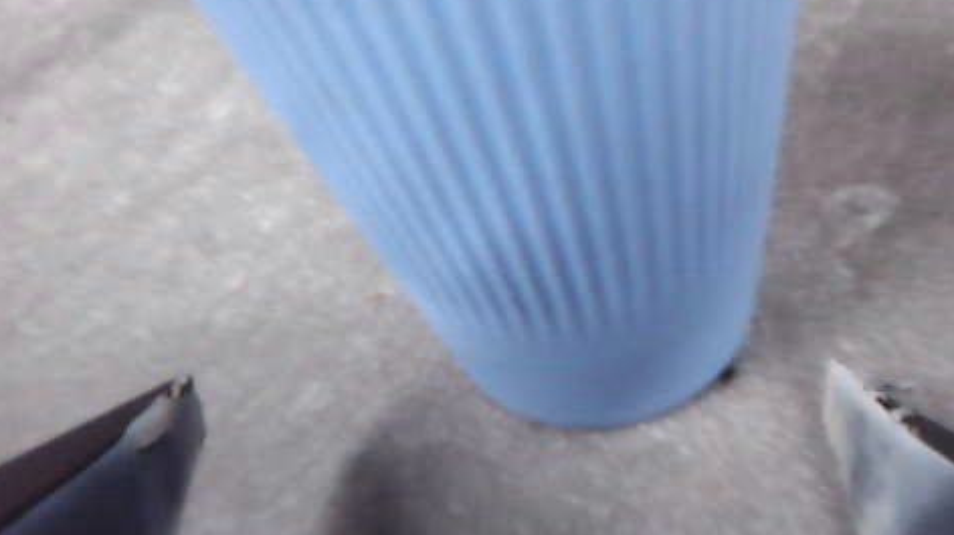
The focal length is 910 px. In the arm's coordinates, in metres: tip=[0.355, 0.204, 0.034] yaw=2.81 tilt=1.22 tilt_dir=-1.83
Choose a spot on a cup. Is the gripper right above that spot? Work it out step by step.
Cup: at (490, 87)
Where the gripper would land: (522, 401)
Gap right in the picture ≈ 0.007 m (measured in the arm's xy plane; from this camera angle, the point appears left of the landing spot)
Gap up in the picture ≈ -0.008 m (measured in the arm's xy plane; from this camera angle, the point appears above the landing spot)
Picture right, in the arm's axes = (cos(yaw), sin(yaw)) = (cos(2.81), sin(2.81)) = (-0.946, 0.326)
Picture up, in the arm's axes = (-sin(yaw), cos(yaw)) = (-0.326, -0.946)
Move = gap right × picture right + gap up × picture up = 0.007 × (-0.946, 0.326) + (-0.008) × (-0.326, -0.946) = (-0.004, 0.010) m
Target = tip + move = (0.355, 0.204) + (-0.004, 0.010) = (0.351, 0.214) m
Length of the move = √((-0.004)² + 0.010²) = 0.011 m
Lined up (within 0.02 m)? 0.011 < 0.02, so yes
